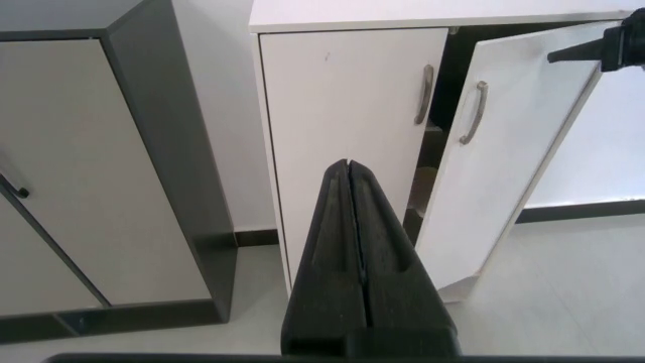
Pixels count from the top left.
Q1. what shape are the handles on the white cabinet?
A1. They are slim, curved bow-shaped bars.

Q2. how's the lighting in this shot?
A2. Bright overall, dark inside the cabinet

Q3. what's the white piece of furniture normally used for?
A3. It's normally used for storing things behind its doors.

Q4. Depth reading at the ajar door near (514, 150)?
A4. approx. 54.5 cm

